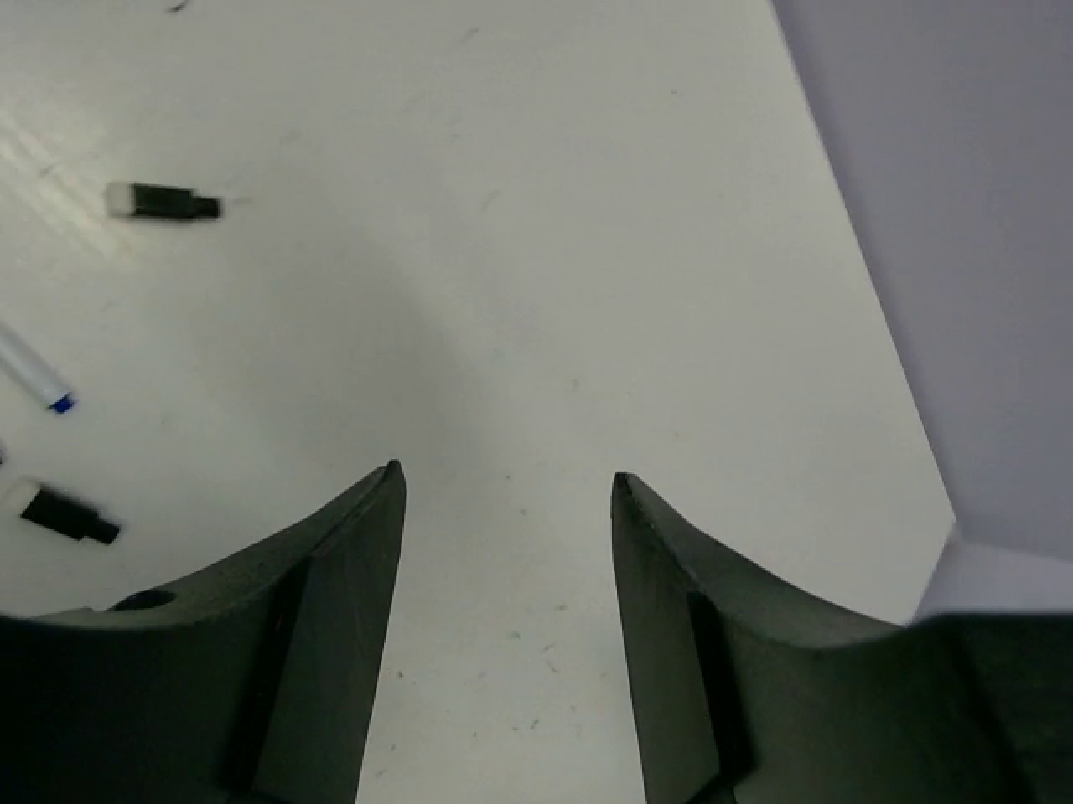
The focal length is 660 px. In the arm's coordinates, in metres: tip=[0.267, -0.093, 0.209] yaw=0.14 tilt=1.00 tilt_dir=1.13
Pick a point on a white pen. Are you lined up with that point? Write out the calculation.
White pen: pixel (57, 394)
Where the gripper would land if lowered straight down: (243, 407)
Offset right in the image: about -0.070 m
Offset up in the image: about 0.009 m
Image right, in the arm's axes = (cos(yaw), sin(yaw)) = (cos(0.14), sin(0.14)) = (0.990, 0.140)
Image up, in the arm's axes = (-sin(yaw), cos(yaw)) = (-0.140, 0.990)
Move = offset right * image right + offset up * image up = -0.070 * (0.990, 0.140) + 0.009 * (-0.140, 0.990) = (-0.071, -0.001) m
Target = tip + move = (0.267, -0.093) + (-0.071, -0.001) = (0.196, -0.094) m
Length of the move = sqrt((-0.071)^2 + (-0.001)^2) = 0.071 m
Lined up (within 0.02 m)? 0.071 >= 0.02, so no
